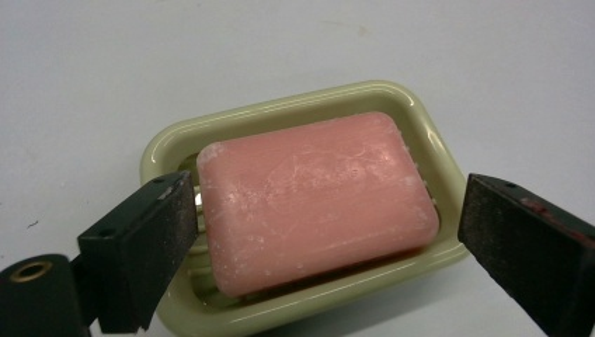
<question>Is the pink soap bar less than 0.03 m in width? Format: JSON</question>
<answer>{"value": false}</answer>
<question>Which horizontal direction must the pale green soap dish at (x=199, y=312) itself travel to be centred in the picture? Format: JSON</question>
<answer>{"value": "right"}</answer>
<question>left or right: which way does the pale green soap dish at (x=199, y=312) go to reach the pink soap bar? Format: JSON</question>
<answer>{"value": "right"}</answer>
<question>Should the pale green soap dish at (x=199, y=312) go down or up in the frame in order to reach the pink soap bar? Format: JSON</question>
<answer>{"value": "up"}</answer>
